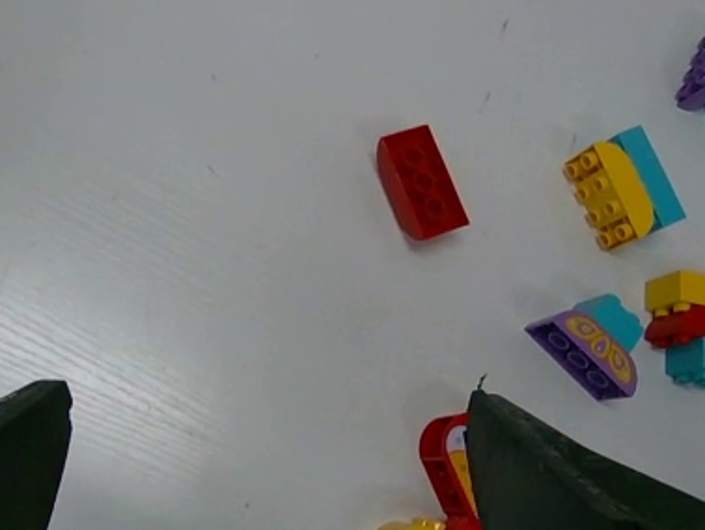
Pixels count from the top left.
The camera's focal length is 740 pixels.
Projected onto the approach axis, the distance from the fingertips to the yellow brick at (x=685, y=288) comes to two hundred nine millimetres.
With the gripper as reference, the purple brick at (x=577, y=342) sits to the right.
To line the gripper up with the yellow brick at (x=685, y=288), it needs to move two hundred thirty-six millimetres to the right.
